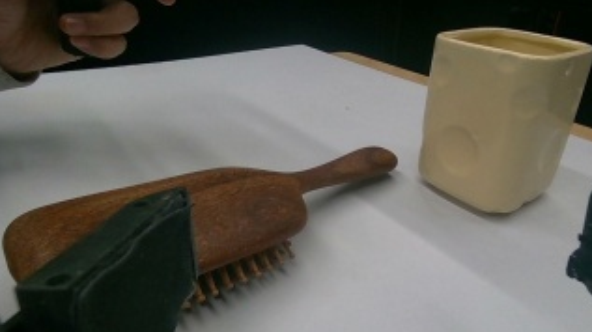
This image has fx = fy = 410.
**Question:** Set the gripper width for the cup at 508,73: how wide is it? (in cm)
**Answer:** roughly 9.5 centimeters

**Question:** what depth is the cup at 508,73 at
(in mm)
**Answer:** That's 229 millimeters.

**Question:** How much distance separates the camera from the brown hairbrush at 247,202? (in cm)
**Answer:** Roughly 20.5 centimeters.

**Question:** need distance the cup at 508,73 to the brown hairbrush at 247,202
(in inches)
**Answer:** About 6.3 inches.

